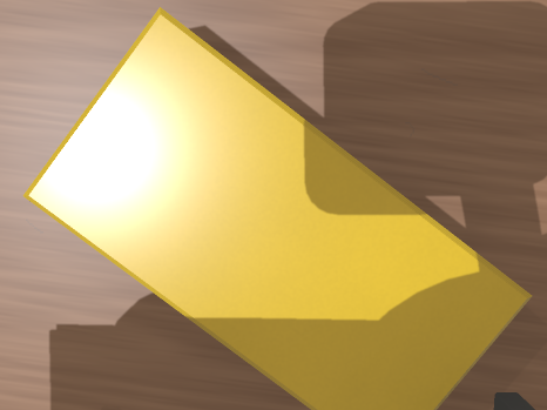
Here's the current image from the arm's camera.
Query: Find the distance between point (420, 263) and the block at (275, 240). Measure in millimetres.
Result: roughly 28 mm
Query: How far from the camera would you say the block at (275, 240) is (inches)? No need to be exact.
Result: roughly 4 in
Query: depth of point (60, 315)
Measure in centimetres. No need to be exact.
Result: roughly 14 cm
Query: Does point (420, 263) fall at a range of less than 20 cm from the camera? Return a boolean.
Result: true
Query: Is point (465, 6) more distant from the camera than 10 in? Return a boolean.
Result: false
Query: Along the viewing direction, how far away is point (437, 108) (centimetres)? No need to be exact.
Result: roughly 14 cm
